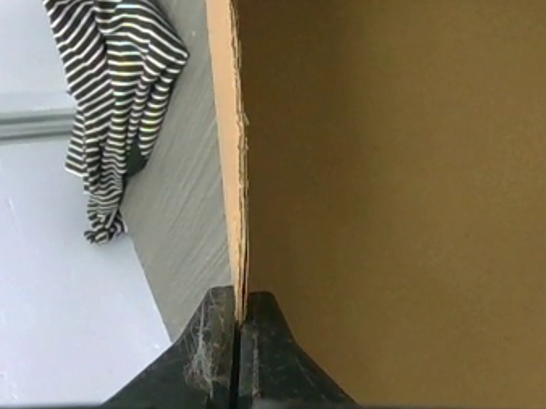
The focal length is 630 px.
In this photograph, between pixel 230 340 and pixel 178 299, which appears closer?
pixel 230 340

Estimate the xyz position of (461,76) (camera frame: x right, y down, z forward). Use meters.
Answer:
(0.059, -0.040, 0.202)

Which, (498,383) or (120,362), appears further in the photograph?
(120,362)

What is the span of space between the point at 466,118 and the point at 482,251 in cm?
4.3

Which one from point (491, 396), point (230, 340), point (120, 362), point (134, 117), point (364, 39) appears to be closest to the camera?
point (230, 340)

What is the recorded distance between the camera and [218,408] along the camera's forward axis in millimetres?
81

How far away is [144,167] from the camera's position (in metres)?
0.649

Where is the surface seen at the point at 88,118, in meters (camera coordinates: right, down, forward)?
(-0.188, -0.087, 0.635)

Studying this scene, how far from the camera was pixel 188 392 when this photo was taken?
0.084 meters

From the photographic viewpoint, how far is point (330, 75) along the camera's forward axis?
0.601 ft

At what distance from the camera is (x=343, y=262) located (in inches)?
7.42

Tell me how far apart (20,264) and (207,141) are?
303mm

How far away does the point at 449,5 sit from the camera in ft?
0.649

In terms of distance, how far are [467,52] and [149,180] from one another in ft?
1.575

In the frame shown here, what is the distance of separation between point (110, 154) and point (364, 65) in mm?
491

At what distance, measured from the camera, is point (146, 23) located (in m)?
0.548

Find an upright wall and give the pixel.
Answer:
[235,123]

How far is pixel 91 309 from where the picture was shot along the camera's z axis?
0.701 m
